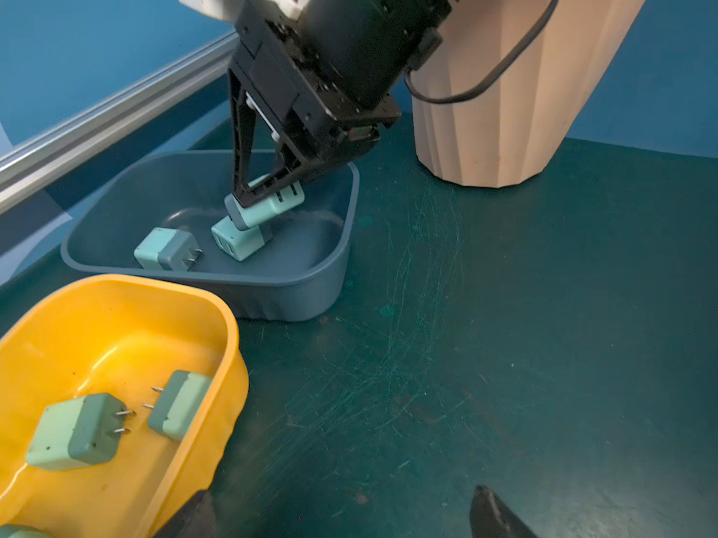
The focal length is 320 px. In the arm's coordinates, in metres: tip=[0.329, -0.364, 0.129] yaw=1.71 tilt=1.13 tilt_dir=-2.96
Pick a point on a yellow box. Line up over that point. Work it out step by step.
Yellow box: pixel (111, 347)
Where the gripper would land: (359, 526)
Gap right in the picture ≈ -0.194 m
Gap up in the picture ≈ 0.113 m
Picture right, in the arm's axes = (cos(yaw), sin(yaw)) = (cos(1.71), sin(1.71)) = (-0.139, 0.990)
Picture up, in the arm's axes = (-sin(yaw), cos(yaw)) = (-0.990, -0.139)
Move = gap right * picture right + gap up * picture up = -0.194 * (-0.139, 0.990) + 0.113 * (-0.990, -0.139) = (-0.085, -0.208) m
New position = tip + move = (0.329, -0.364) + (-0.085, -0.208) = (0.244, -0.572) m
Length of the move = sqrt((-0.085)^2 + (-0.208)^2) = 0.225 m
Lined up to begin with (within 0.02 m)? 0.225 >= 0.02, so no
